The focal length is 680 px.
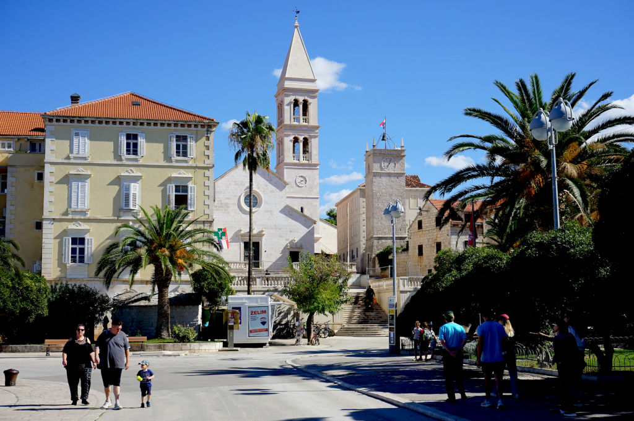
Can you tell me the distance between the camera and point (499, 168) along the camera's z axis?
912 inches

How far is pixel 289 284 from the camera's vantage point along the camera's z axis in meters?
39.4

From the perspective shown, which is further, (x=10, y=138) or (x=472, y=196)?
(x=10, y=138)

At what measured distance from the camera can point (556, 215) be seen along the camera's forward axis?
16.7 meters

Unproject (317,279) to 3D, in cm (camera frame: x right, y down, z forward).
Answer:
(5, 388, 3816)

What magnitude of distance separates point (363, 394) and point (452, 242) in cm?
4561

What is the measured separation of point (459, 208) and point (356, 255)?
4925 cm

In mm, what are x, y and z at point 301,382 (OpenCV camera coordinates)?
(-403, 4572, 17969)

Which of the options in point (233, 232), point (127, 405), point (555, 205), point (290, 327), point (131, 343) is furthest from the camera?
point (233, 232)

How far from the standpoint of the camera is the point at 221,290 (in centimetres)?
3922

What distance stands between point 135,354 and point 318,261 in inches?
492

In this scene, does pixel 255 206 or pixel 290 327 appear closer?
pixel 290 327

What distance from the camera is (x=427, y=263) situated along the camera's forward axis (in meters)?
62.8

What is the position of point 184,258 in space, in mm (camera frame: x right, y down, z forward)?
(-6852, 2503, 35062)

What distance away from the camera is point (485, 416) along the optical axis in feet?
37.0

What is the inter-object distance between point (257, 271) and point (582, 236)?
3851cm

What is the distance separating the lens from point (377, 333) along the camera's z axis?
1630 inches

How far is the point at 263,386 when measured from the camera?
56.0 feet

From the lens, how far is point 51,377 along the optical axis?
798 inches

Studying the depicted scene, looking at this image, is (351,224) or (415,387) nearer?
(415,387)

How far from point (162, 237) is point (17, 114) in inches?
972

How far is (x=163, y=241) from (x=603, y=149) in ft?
69.8

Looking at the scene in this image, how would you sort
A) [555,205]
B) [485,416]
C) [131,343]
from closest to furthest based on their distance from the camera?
[485,416] < [555,205] < [131,343]
